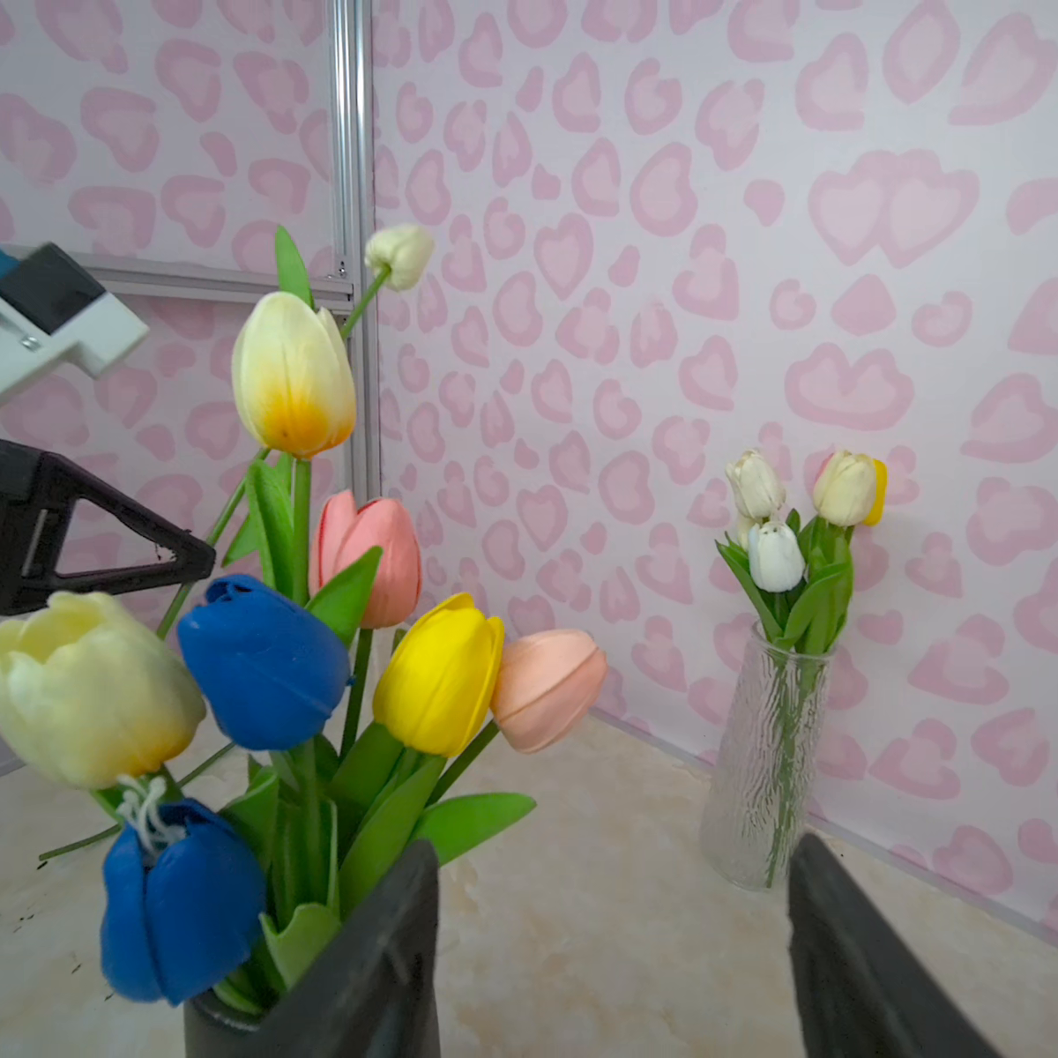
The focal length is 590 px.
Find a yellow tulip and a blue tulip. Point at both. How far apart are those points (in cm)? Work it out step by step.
Yellow tulip: pixel (442, 674), depth: about 17.9 cm
Blue tulip: pixel (265, 659), depth: about 14.1 cm
Gap across the image: about 3.4 cm
Depth gap = 17.9 - 14.1 = 3.8 cm
Straight-line distance = sqrt(gap across the image^2 + depth gap^2) = sqrt(3.4^2 + 3.8^2) = 5.1 cm
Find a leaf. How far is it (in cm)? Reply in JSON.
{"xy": [459, 821], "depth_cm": 19.6}
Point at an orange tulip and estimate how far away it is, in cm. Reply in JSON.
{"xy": [353, 531], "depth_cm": 20.0}
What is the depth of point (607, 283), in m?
0.59
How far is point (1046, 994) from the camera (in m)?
0.43
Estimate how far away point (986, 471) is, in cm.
45.8
